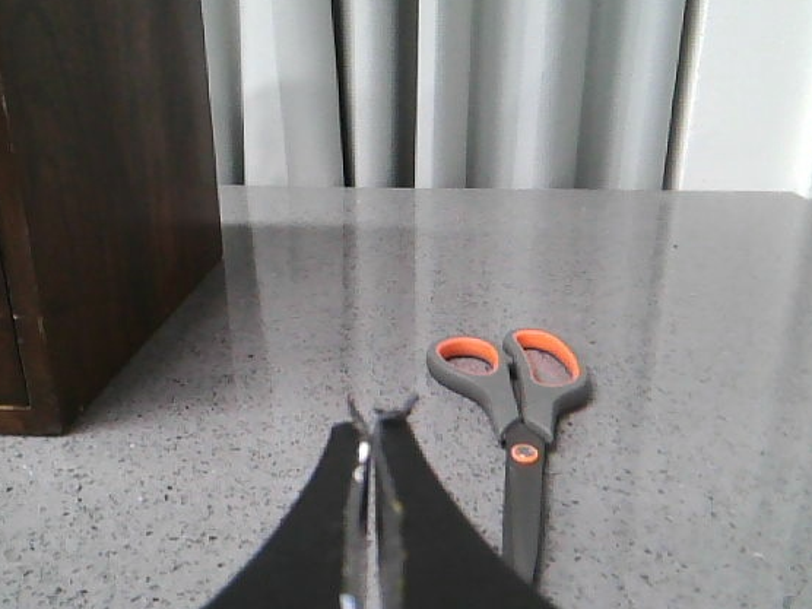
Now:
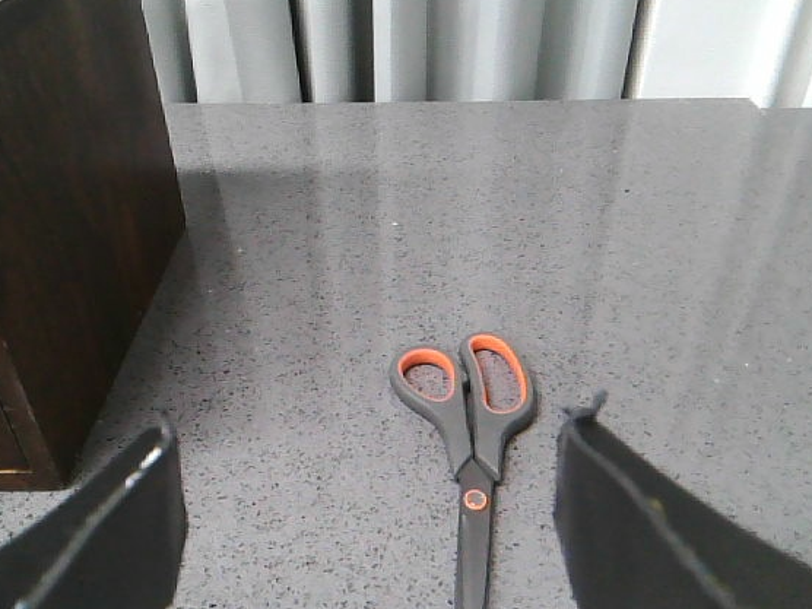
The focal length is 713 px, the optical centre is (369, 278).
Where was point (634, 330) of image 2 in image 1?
[696, 340]
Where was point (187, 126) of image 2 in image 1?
[234, 198]
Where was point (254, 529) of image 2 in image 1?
[269, 476]
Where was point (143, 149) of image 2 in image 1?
[190, 154]
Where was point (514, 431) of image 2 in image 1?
[568, 407]
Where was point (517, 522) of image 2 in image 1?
[575, 483]
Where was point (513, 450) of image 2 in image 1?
[567, 425]
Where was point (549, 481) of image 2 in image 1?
[611, 451]
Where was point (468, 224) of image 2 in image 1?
[510, 264]
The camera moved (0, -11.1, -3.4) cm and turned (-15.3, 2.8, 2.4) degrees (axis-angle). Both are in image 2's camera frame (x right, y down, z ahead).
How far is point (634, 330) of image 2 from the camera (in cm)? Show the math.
Same point in image 1: (696, 340)
Lens distortion: small
Without the rotation = (696, 340) rotated by (15.3, -2.8, -2.4) degrees = (657, 136)
Shift in y = 136 - 330 = -194 px
Pixels from centre = 136 - 278 = -142 px
Depth = (focal length * move down - pixels from centre * move ahead) / shift = (713 * (-11.1) - (-142) * (-3.4)) / (-194) = (-7914.3 - 482.8) / (-194) = -8397.1 / (-194) = 43.3 cm
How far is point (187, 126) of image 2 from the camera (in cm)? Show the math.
Same point in image 1: (234, 198)
Lens distortion: small
Without the rotation = (234, 198) rotated by (15.3, -2.8, -2.4) degrees = (179, -1)
Shift in y = -1 - 126 = -127 px
Pixels from centre = -1 - 278 = -279 px
Depth = (focal length * move down - pixels from centre * move ahead) / shift = (713 * (-11.1) - (-279) * (-3.4)) / (-127) = (-7914.3 - 948.6) / (-127) = -8862.9 / (-127) = 69.8 cm
